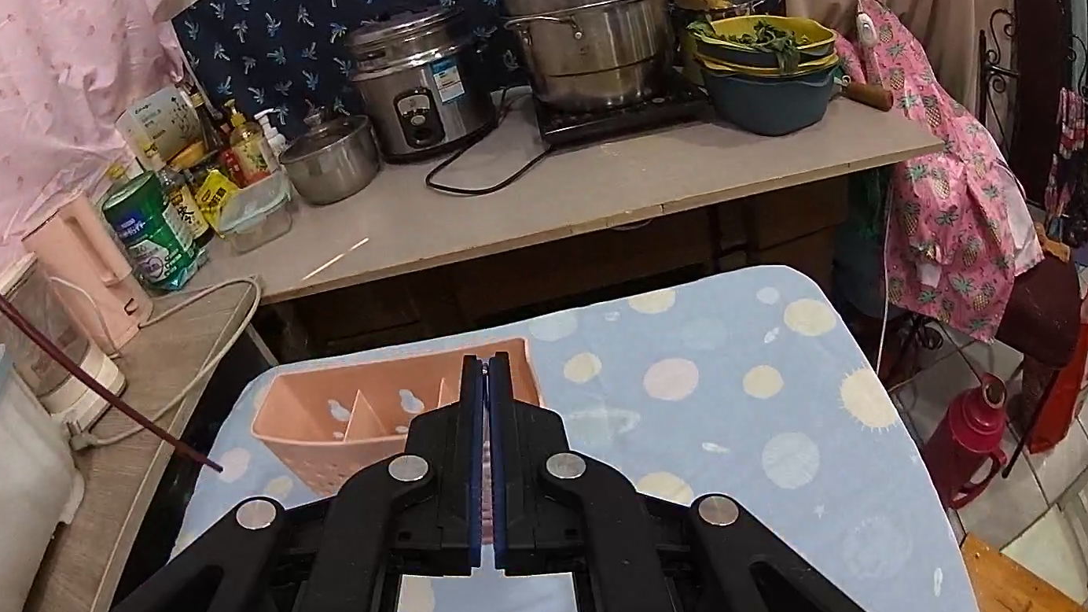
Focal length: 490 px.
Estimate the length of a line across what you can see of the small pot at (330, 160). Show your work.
True size ≈ 17.7 cm
Edges: (287, 176), (373, 135)
Size in the image = √((373 − 287)² + (176 − 135)²) = 95 px
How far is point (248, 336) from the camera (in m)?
0.679
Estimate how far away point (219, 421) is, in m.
0.543
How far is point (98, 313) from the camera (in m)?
0.567
